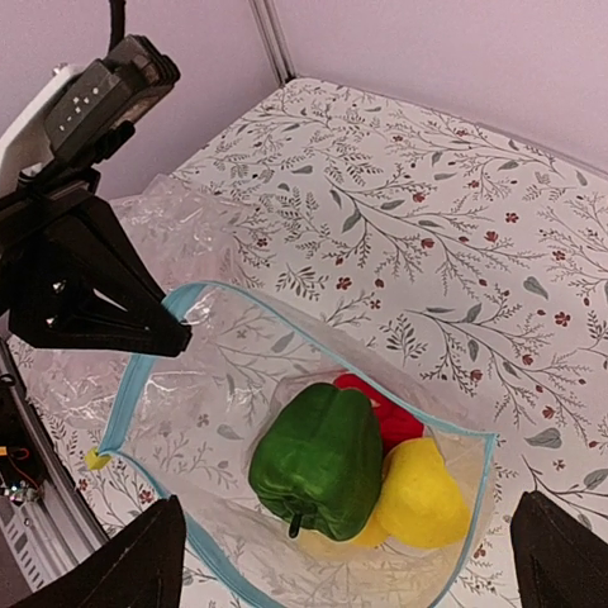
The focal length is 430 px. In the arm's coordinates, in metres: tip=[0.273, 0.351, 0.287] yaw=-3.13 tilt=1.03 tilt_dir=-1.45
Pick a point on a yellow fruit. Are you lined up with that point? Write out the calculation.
Yellow fruit: at (421, 509)
Where the gripper would land, going straight down: (403, 540)
Offset right in the image ≈ 0.012 m
Offset up in the image ≈ 0.017 m
Image right, in the arm's axes = (cos(yaw), sin(yaw)) = (cos(-3.13), sin(-3.13)) = (-1.000, -0.012)
Image up, in the arm's axes = (-sin(yaw), cos(yaw)) = (0.012, -1.000)
Move = offset right * image right + offset up * image up = 0.012 * (-1.000, -0.012) + 0.017 * (0.012, -1.000) = (-0.012, -0.017) m
New position = tip + move = (0.273, 0.351) + (-0.012, -0.017) = (0.261, 0.334) m
Length of the move = sqrt((-0.012)^2 + (-0.017)^2) = 0.021 m
Lined up (within 0.02 m)? 0.021 >= 0.02, so no
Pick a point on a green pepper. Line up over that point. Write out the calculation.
Green pepper: at (317, 465)
Where the gripper would land, going straight down: (403, 540)
Offset right in the image ≈ -0.039 m
Offset up in the image ≈ 0.040 m
Image right, in the arm's axes = (cos(yaw), sin(yaw)) = (cos(-3.13), sin(-3.13)) = (-1.000, -0.012)
Image up, in the arm's axes = (-sin(yaw), cos(yaw)) = (0.012, -1.000)
Move = offset right * image right + offset up * image up = -0.039 * (-1.000, -0.012) + 0.040 * (0.012, -1.000) = (0.039, -0.040) m
New position = tip + move = (0.273, 0.351) + (0.039, -0.040) = (0.312, 0.311) m
Length of the move = sqrt(0.039^2 + (-0.040)^2) = 0.056 m
Lined up before the move (within 0.02 m)? 0.056 >= 0.02, so no
